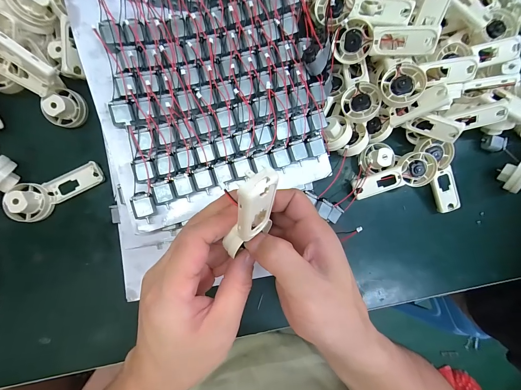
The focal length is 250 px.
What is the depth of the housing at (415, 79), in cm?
25.6
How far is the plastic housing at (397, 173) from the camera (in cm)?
29.2
